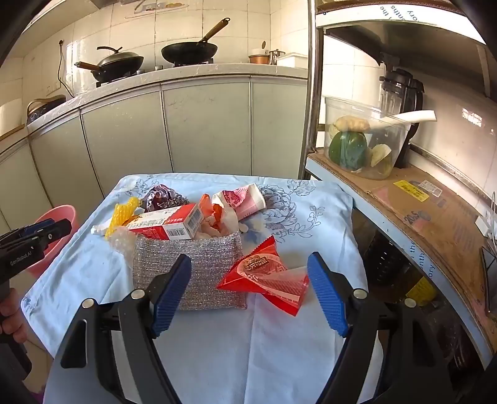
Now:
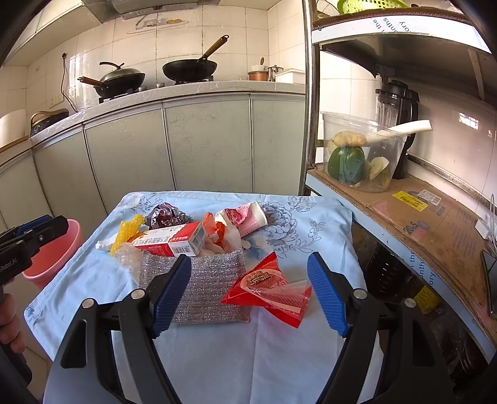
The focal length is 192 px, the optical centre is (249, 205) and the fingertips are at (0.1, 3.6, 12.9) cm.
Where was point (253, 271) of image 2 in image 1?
[250, 255]
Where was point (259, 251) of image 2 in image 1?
[256, 235]
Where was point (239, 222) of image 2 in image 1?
[237, 205]
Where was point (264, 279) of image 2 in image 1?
[262, 264]
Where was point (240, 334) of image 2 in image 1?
[236, 321]
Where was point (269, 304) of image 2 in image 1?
[266, 291]
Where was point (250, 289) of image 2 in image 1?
[247, 275]
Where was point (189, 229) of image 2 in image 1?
[184, 211]
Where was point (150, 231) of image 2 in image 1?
[145, 214]
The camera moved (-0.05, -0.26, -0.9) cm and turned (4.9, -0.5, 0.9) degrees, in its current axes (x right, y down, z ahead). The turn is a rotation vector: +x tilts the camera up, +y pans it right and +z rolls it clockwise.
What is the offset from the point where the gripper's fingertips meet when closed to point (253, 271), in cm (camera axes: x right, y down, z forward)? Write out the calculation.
In image 1: (250, 255)
Lens distortion: small
Corrected for the turn = (250, 255) rotated by (-4.9, 0.5, -0.9) degrees = (253, 273)
Disparity in y = 273 - 271 = 2 px, too small to triangulate
Depth ≈ 19.9 cm
Right of the camera ≈ 0.5 cm
Down from the camera ≈ 7.1 cm
Offset = (right, down, depth) - fingertips = (0.5, 7.1, 19.9) - (0.1, 3.6, 12.9) = (0.4, 3.5, 7.0) cm
Between the fingers? no
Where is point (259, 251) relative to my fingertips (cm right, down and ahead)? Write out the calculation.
In image 1: (256, 235)
Lens distortion: small
Corrected for the turn = (256, 235) rotated by (-4.9, 0.5, -0.9) degrees = (258, 252)
Disparity in x = 258 - 259 = -1 px, too small to triangulate
Depth ≈ 29.4 cm
Right of the camera ≈ 1.5 cm
Down from the camera ≈ 7.3 cm
Offset = (right, down, depth) - fingertips = (1.5, 7.3, 29.4) - (0.1, 3.6, 12.9) = (1.4, 3.7, 16.5) cm
Between the fingers? no
